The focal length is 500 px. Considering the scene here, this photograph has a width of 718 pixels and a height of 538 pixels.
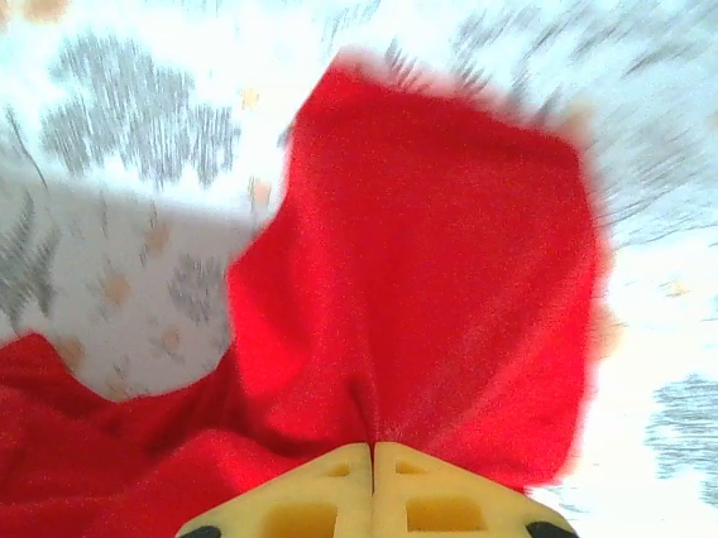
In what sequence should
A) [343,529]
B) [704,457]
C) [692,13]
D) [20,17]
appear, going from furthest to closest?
[20,17] > [692,13] > [704,457] > [343,529]

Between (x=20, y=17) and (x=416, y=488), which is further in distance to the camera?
(x=20, y=17)

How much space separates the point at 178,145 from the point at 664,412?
29.7 centimetres

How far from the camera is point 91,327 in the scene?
0.268 m

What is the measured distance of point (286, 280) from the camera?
24.5cm

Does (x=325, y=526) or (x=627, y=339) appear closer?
(x=325, y=526)

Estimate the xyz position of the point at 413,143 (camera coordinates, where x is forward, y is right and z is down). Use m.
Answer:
(0.267, 0.030, -0.068)

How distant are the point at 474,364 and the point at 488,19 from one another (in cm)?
19.8

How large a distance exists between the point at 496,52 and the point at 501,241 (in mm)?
114

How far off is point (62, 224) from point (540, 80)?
28.2cm

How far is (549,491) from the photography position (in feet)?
0.788

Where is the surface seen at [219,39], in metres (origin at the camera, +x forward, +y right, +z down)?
(0.293, -0.082, -0.135)

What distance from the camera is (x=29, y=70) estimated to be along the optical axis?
0.297m

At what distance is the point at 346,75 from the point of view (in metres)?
0.284

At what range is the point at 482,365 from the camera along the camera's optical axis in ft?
0.759

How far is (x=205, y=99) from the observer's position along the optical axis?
0.287 metres

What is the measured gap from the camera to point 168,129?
28.5 cm

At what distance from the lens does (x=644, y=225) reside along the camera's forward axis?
0.260m

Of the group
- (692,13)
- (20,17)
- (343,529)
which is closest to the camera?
(343,529)

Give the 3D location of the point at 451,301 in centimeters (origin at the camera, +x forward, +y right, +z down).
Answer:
(24.0, 4.5, 1.6)

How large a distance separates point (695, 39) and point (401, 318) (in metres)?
0.233

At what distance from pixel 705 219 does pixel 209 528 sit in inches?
11.41
